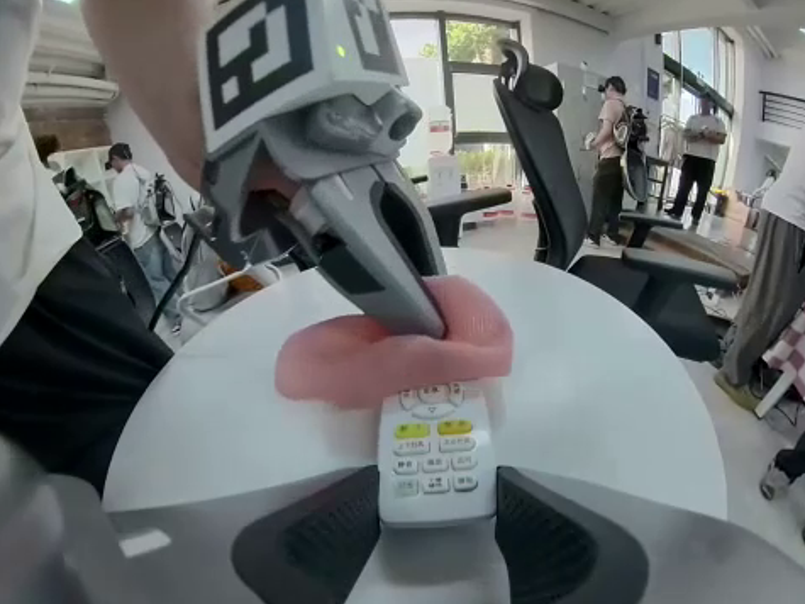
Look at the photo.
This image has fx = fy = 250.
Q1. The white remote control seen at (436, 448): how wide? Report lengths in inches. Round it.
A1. I'd say 2 inches.

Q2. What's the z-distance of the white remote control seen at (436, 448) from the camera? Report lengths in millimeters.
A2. The camera is 100 millimeters from the white remote control seen at (436, 448).

